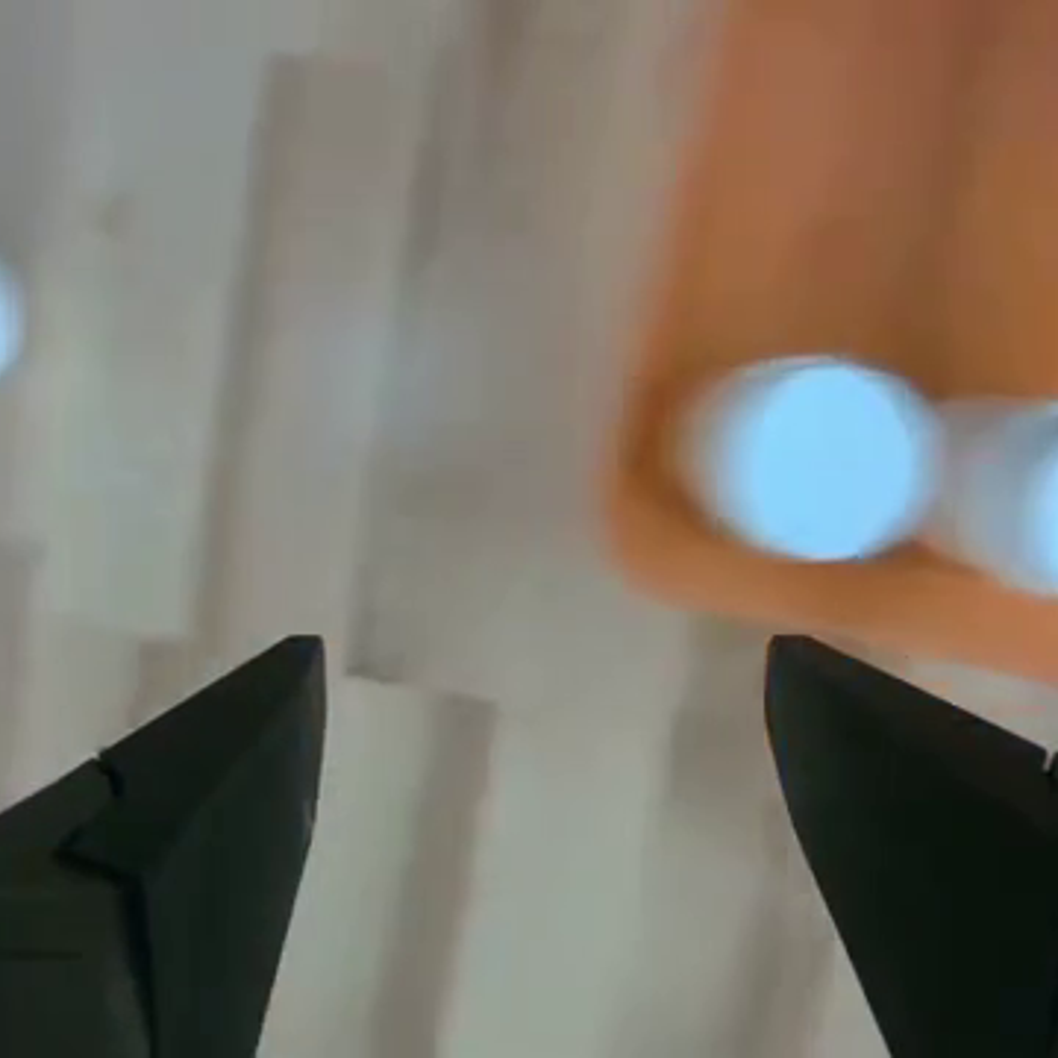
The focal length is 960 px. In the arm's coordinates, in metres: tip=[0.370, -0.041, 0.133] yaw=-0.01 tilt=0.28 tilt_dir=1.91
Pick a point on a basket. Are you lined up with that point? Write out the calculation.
Basket: at (953, 239)
Going straight down, the gripper lands at: (568, 542)
Gap right in the picture ≈ 0.094 m
Gap up in the picture ≈ 0.077 m
Picture right, in the arm's axes = (cos(yaw), sin(yaw)) = (cos(-0.01), sin(-0.01)) = (1.000, -0.010)
Picture up, in the arm's axes = (-sin(yaw), cos(yaw)) = (0.010, 1.000)
Move = gap right * picture right + gap up * picture up = 0.094 * (1.000, -0.010) + 0.077 * (0.010, 1.000) = (0.095, 0.076) m
Target = tip + move = (0.370, -0.041) + (0.095, 0.076) = (0.465, 0.035) m
Length of the move = sqrt(0.095^2 + 0.076^2) = 0.122 m
Lined up (within 0.02 m)? 0.122 >= 0.02, so no
